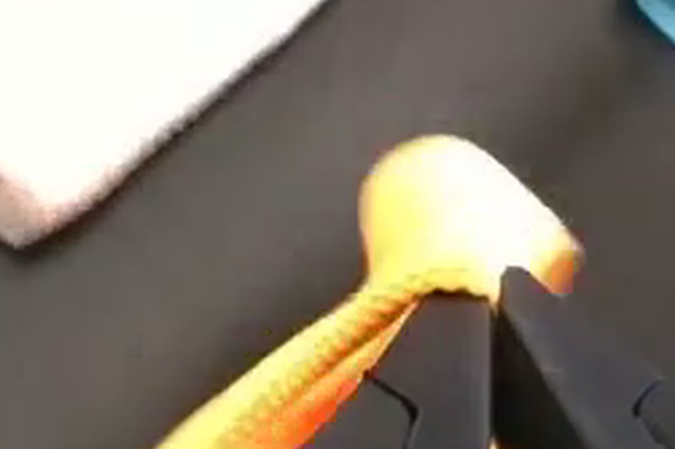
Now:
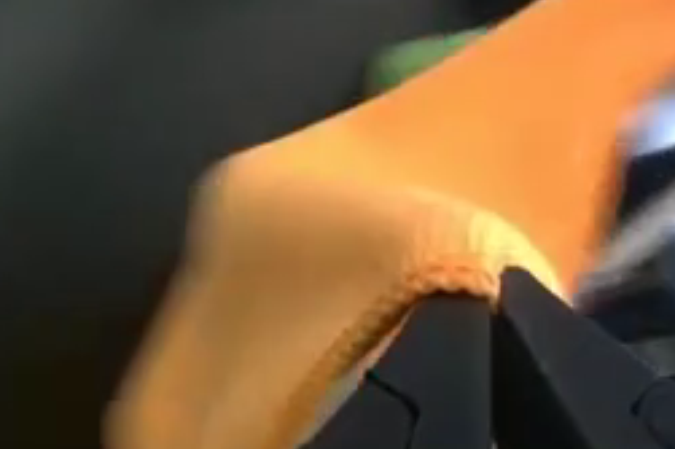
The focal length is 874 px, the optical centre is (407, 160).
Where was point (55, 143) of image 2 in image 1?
out of view
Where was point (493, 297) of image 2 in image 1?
on the gripper
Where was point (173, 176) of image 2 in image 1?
out of view
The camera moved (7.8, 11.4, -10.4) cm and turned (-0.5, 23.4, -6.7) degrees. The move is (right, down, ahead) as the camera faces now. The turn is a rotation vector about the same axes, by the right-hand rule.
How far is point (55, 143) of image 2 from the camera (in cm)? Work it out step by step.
Same point in image 1: out of view, so can't triangulate
Depth by eye ≈ 38.3 cm
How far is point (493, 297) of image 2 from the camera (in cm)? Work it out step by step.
Same point in image 1: it moves with the camera, so can't triangulate
Depth by eye ≈ 9.6 cm
